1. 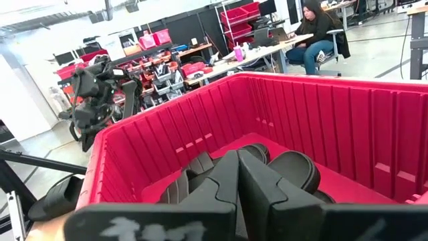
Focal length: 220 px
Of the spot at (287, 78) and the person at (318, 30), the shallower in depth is the spot at (287, 78).
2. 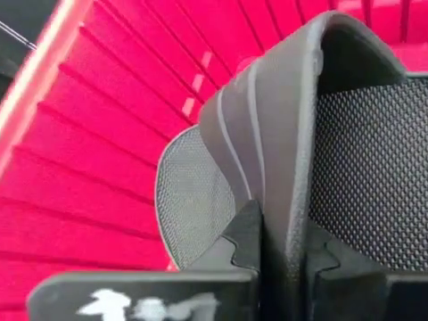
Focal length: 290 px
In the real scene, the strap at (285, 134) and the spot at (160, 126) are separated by 233mm, point to point.
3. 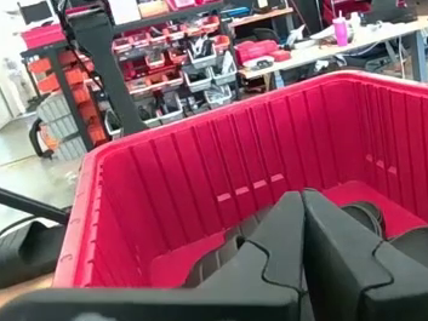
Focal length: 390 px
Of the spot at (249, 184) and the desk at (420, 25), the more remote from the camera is the desk at (420, 25).
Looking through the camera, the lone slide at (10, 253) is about 717mm away.
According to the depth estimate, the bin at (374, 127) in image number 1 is 317mm from the camera.
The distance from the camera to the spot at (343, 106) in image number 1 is 352mm.
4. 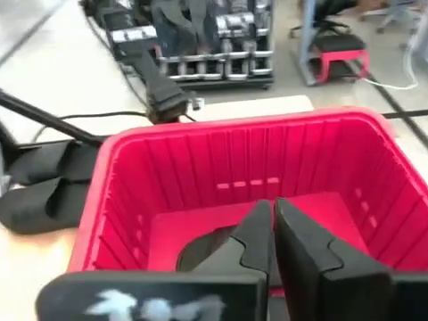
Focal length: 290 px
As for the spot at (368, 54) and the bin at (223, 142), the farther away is the spot at (368, 54).
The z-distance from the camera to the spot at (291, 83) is 2447mm.
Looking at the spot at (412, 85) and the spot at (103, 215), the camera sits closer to the spot at (103, 215).
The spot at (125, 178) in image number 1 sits 488mm from the camera.
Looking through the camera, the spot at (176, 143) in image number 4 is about 461mm away.
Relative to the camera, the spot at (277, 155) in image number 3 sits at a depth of 631mm.
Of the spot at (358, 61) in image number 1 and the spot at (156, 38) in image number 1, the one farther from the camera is the spot at (358, 61) in image number 1.
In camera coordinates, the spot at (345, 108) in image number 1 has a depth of 350mm.
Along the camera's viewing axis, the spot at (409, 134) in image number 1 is 280mm out.
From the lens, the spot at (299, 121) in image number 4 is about 444mm away.
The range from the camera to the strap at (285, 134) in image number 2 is 83mm.
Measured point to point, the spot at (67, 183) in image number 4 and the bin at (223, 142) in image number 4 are 354mm apart.
